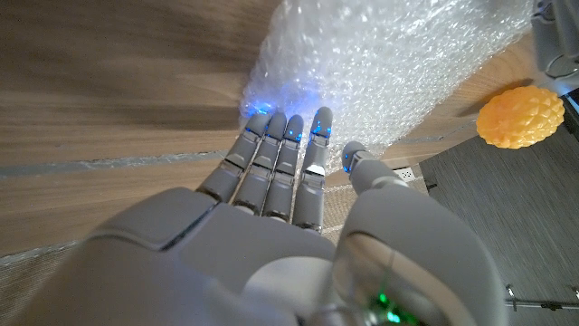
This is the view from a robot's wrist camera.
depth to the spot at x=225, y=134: 7 inches
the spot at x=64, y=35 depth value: 3 inches
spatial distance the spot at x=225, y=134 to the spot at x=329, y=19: 5 inches
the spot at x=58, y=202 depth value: 8 inches
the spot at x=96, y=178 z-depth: 7 inches
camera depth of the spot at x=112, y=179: 8 inches
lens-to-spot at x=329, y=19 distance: 4 inches
